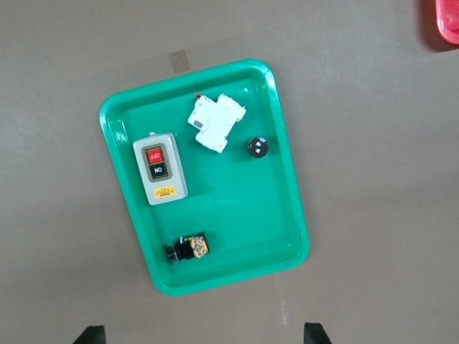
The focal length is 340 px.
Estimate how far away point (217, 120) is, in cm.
49.0
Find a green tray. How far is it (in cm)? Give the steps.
Position in the image: (285, 200)
Edge pixels: (181, 77), (232, 282)
Size in pixels = √((232 - 181)² + (282 - 77)²) = 211 px
Real size ≈ 33.4 cm
Distance = focal length · real size / size in pixels = 340 · 33.4 / 211 = 53.8 cm
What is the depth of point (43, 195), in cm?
54.3
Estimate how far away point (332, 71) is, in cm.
51.0
